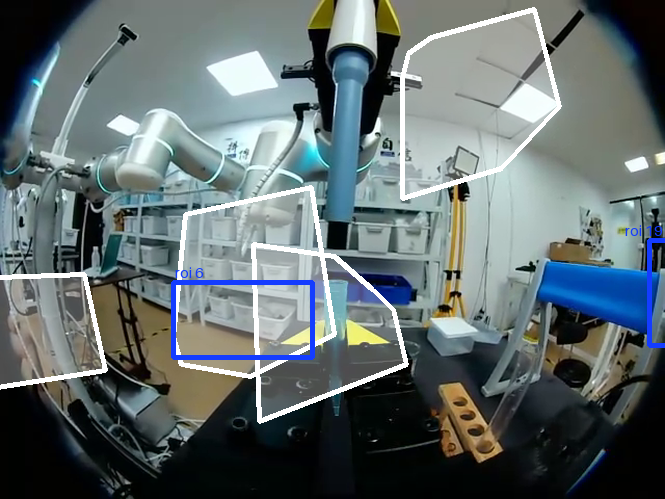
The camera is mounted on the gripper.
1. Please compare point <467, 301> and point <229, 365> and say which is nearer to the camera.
That's point <229, 365>.
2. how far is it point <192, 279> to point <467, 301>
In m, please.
~3.29 m
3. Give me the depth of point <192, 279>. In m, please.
Close to 2.22 m.
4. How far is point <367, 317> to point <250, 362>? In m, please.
Best guess: 1.18 m.
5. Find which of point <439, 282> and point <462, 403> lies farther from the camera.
Point <439, 282>, I'd say.
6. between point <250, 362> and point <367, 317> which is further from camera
The more distant is point <367, 317>.
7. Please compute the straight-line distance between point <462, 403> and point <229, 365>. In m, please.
They're about 1.73 m apart.
